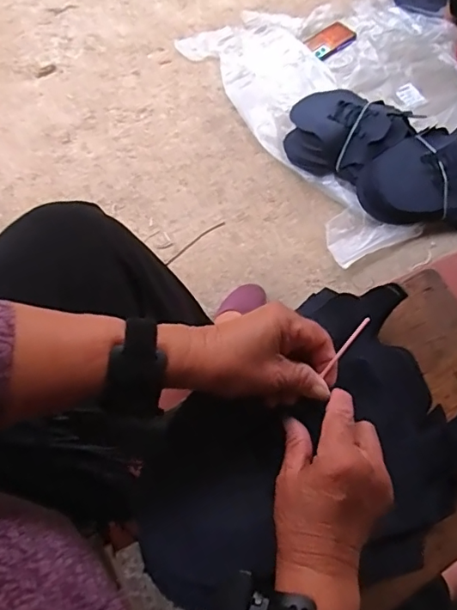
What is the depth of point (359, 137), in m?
1.078
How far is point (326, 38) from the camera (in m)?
1.363
